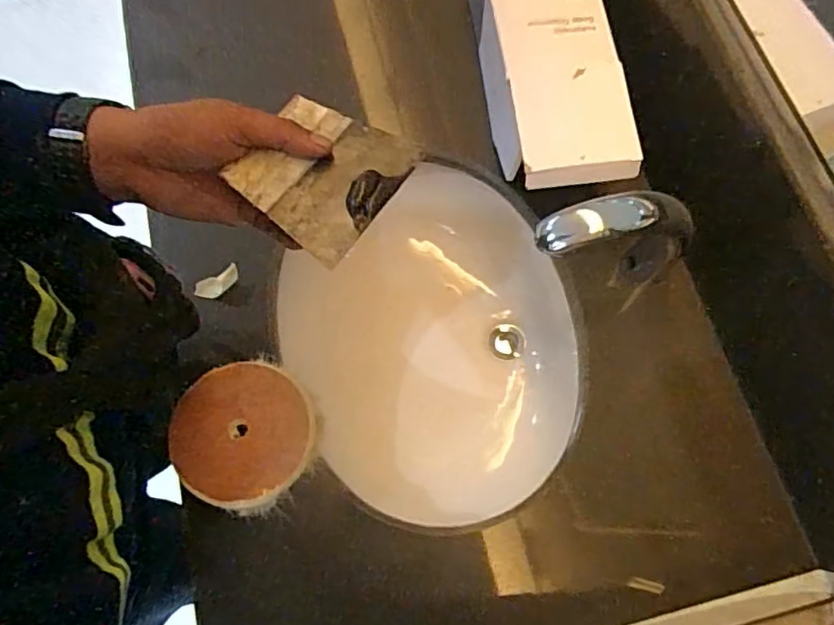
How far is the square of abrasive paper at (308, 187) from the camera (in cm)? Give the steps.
Opposite edges: (393, 134), (301, 248)
Actual span ≈ 9.5 cm
Apparent span = √((393 - 301)² + (248 - 134)²) = 146 px
Focal length ≈ 600 px
Depth = focal length × actual span / apparent span = 600 × 9.5 / 146 = 39.0 cm
